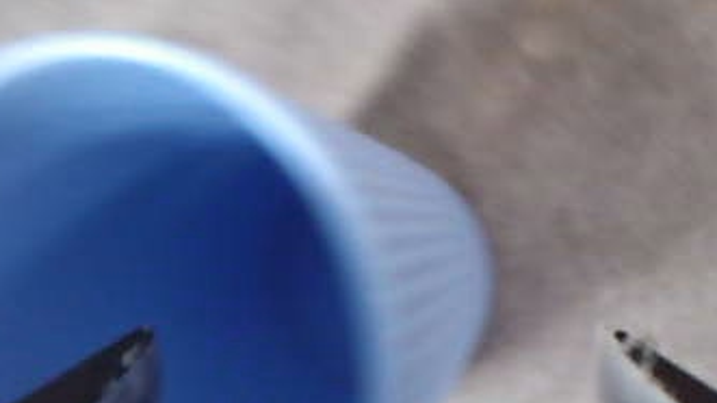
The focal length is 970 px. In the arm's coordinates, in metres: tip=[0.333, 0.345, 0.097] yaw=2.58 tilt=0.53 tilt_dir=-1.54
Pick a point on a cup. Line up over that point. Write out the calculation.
Cup: at (76, 297)
Where the gripper would land: (406, 349)
Offset right in the image ~ -0.066 m
Offset up in the image ~ 0.004 m
Image right, in the arm's axes = (cos(yaw), sin(yaw)) = (cos(2.58), sin(2.58)) = (-0.846, 0.533)
Image up, in the arm's axes = (-sin(yaw), cos(yaw)) = (-0.533, -0.846)
Move = offset right * image right + offset up * image up = -0.066 * (-0.846, 0.533) + 0.004 * (-0.533, -0.846) = (0.054, -0.039) m
New position = tip + move = (0.333, 0.345) + (0.054, -0.039) = (0.387, 0.306) m
Length of the move = sqrt(0.054**2 + (-0.039)**2) = 0.067 m
Already lined up (within 0.02 m)? 0.067 >= 0.02, so no
